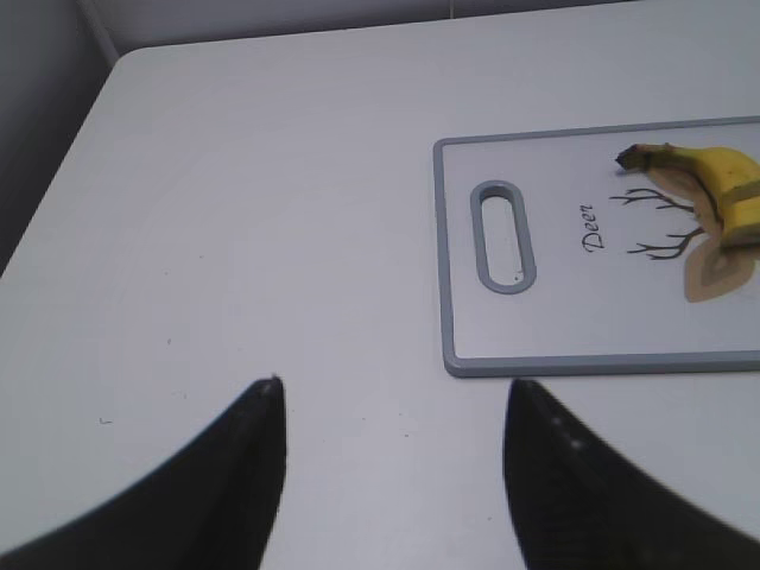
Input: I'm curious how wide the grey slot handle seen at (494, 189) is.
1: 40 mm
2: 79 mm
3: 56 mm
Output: 1
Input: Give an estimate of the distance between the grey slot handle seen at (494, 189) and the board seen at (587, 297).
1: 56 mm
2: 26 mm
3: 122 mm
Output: 3
